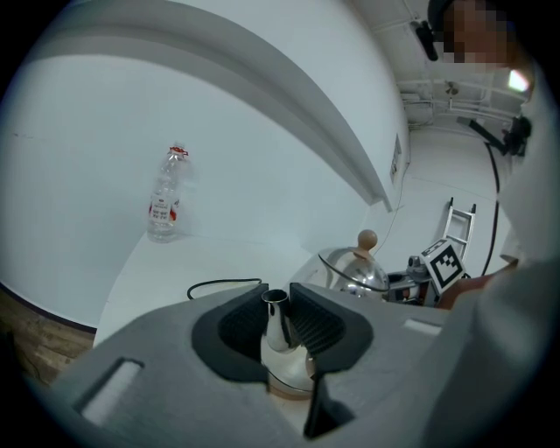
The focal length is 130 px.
At what distance from the camera does the point at (276, 316) appear? 93 mm
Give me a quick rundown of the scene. It's a wide fisheye view of a white tabletop against a white wall, with a clear plastic bottle at the back left and a shiny metal dome with a round wooden knob on the right. The gripper jaws are in the foreground, with a small shiny metal piece between them. Further back on the right there's a ladder, a black and white square marker and part of a person.
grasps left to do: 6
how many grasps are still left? 6 grasps
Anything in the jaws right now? A shiny, narrow metal piece with a rounded top is between the jaws.
Which is the far one, the spot at pixel (311, 157) or the spot at pixel (220, 268)? The spot at pixel (311, 157)
